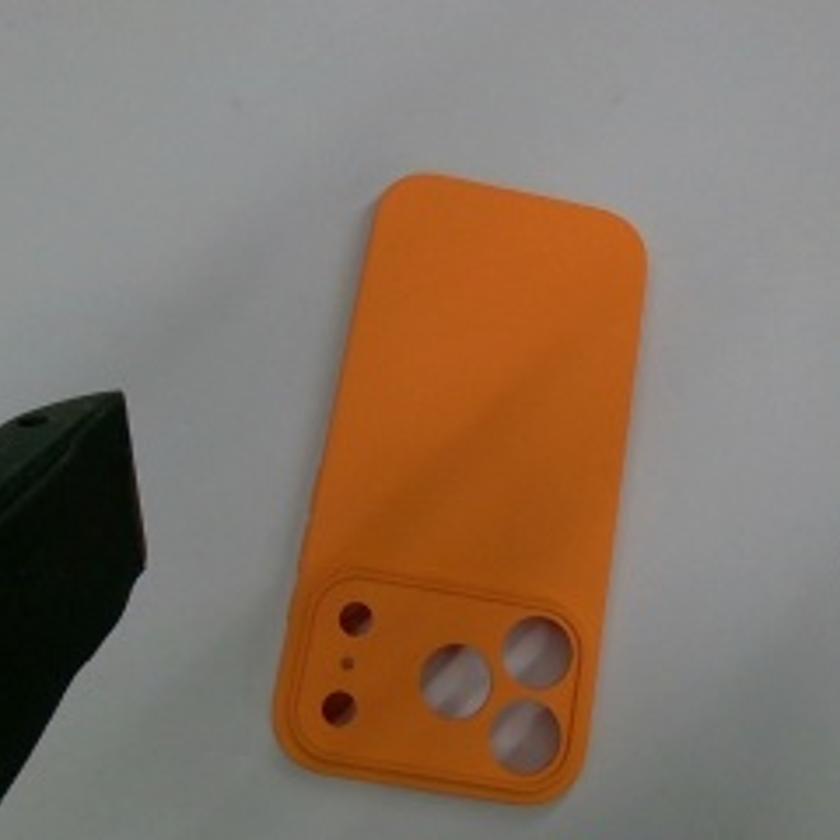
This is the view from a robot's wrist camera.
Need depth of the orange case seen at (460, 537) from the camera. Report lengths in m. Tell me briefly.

The orange case seen at (460, 537) lies at roughly 0.184 meters from the camera.

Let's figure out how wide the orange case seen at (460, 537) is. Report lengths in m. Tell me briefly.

In reality, the orange case seen at (460, 537) is 0.073 meters wide.

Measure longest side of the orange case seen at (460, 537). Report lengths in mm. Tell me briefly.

The length of the orange case seen at (460, 537) is about 150 millimeters.

